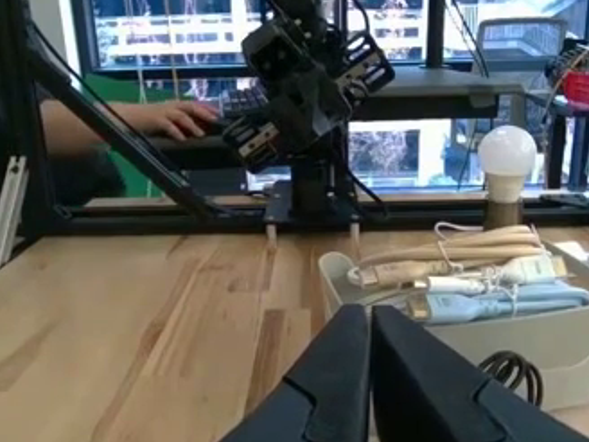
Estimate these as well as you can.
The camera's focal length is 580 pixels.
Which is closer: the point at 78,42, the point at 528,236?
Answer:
The point at 528,236.
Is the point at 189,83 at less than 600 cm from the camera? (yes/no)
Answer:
Yes.
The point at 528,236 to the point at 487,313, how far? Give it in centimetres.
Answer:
8.3 cm.
